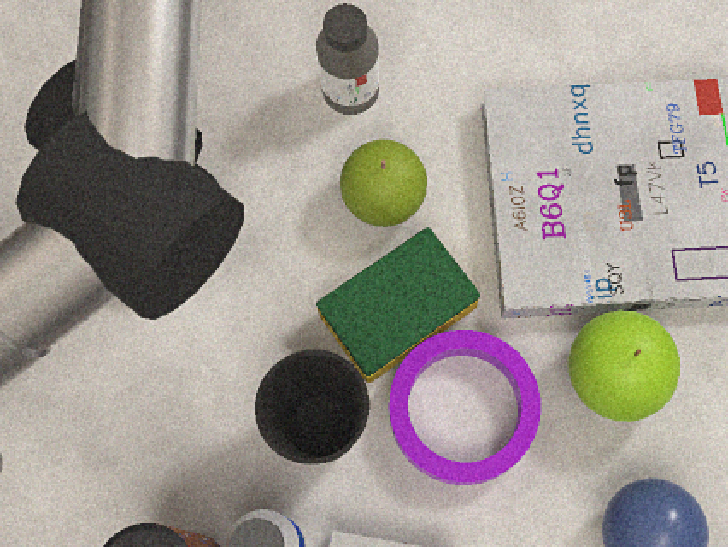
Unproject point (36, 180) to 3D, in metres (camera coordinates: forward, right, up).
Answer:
(0.426, -0.136, 0.039)

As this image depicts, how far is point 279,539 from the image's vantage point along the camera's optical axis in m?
0.576

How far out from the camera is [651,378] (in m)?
0.623

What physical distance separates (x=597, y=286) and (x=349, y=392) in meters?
0.187

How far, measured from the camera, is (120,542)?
0.537 metres

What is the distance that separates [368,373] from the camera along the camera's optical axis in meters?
0.663

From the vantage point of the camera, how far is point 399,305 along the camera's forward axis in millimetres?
676

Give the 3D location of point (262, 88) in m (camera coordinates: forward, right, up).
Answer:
(0.762, -0.077, 0.142)

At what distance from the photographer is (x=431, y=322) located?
672 mm

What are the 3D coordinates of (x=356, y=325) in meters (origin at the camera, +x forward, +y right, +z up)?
(0.672, -0.005, -0.035)

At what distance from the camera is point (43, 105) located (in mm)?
554

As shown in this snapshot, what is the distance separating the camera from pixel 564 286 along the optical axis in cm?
68.4

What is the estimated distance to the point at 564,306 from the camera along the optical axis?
68.1 centimetres
